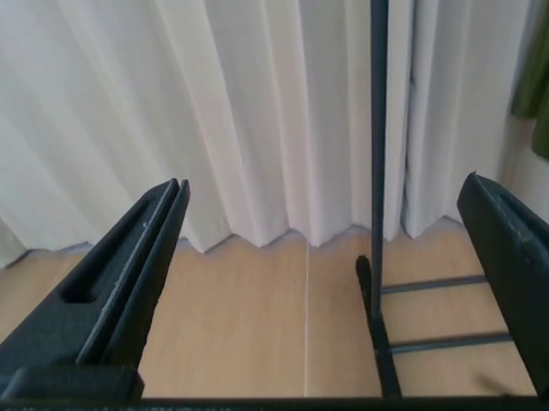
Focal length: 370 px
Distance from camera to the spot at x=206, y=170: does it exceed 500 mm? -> yep
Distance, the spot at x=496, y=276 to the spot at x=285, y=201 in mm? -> 963 mm
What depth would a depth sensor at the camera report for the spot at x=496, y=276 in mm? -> 110 mm
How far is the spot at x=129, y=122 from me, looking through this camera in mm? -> 878 mm
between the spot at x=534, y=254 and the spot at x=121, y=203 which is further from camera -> the spot at x=121, y=203
